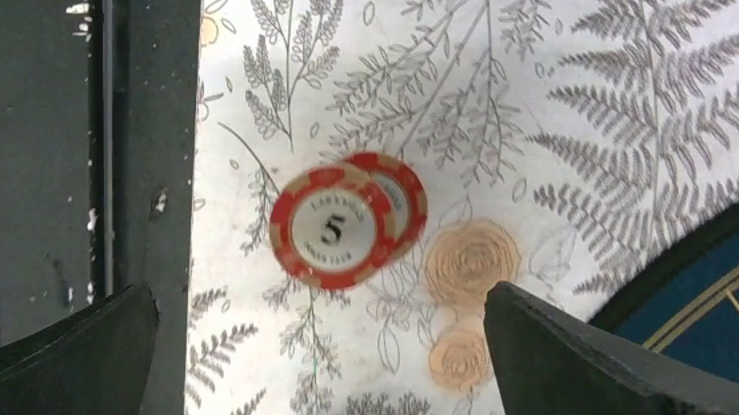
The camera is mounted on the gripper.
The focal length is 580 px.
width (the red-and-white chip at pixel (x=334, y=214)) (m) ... 0.040
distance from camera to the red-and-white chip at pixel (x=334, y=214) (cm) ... 18.1
